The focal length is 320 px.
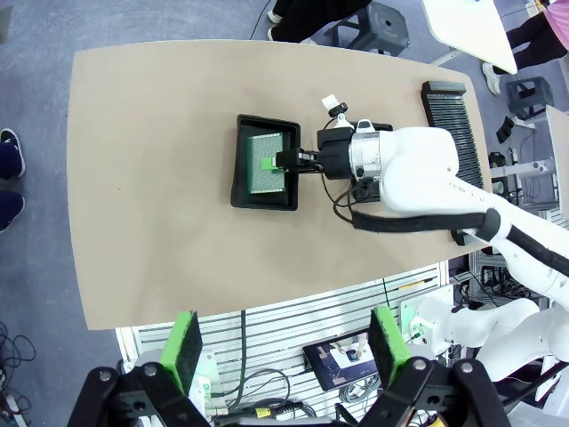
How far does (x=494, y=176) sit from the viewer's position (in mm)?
1734

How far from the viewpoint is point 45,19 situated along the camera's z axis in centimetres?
114.5

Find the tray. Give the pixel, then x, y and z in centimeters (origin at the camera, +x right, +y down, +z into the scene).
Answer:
(242, 182), at (-8.6, -7.1, 64.9)

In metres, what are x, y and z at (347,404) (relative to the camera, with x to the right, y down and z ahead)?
(0.196, 0.584, 0.871)

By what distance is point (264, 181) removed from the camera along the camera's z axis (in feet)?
2.172

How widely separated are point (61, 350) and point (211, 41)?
151.6cm

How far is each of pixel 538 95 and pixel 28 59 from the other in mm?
3792

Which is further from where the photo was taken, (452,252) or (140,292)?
(452,252)

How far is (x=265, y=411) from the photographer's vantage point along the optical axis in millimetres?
753

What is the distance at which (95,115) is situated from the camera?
0.551m

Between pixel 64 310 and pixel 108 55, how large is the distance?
1228mm

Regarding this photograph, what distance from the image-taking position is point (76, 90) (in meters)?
0.534

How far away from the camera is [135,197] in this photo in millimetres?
580

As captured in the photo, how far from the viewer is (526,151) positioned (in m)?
2.519

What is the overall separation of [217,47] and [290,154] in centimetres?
32.3

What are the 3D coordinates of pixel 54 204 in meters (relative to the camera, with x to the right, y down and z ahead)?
(-1.067, -0.062, 1.216)

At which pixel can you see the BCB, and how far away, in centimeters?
[264,181], 66.2 centimeters

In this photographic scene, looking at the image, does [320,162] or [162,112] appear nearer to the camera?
[320,162]

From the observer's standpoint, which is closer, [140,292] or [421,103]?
[140,292]
